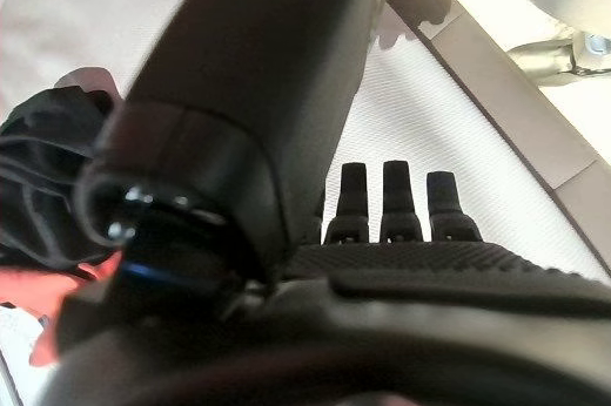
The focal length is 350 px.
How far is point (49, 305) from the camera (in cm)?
34.0
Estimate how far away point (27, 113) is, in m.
0.35
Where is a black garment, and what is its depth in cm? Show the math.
Position in the image: (48, 135)
Edges: (56, 88), (56, 270)
Size in pixels = 270 - 88 = 182 px
Physical size ~ 18.3 cm
Distance = focal length * physical size / size in pixels = 350 * 18.3 / 182 = 35.2 cm
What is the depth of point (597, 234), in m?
0.41
